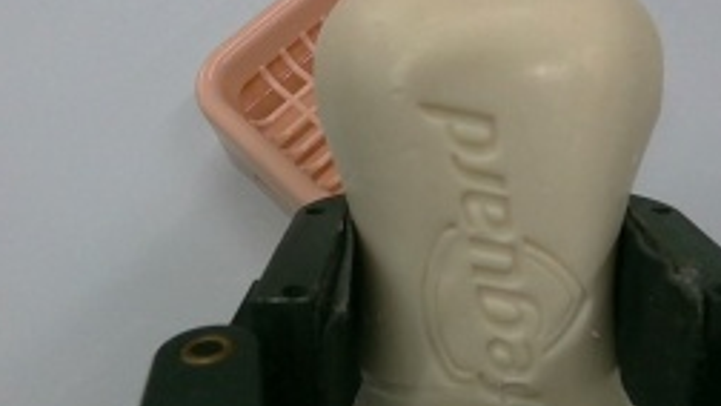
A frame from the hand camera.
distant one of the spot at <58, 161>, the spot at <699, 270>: spot at <58, 161>
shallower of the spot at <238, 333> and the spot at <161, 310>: spot at <238, 333>
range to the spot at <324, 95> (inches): 3.1
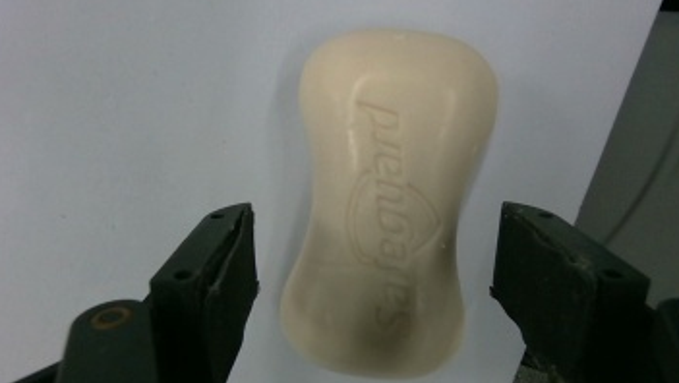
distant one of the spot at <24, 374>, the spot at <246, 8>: spot at <24, 374>
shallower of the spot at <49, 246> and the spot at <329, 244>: spot at <329, 244>
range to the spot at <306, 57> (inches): 4.9
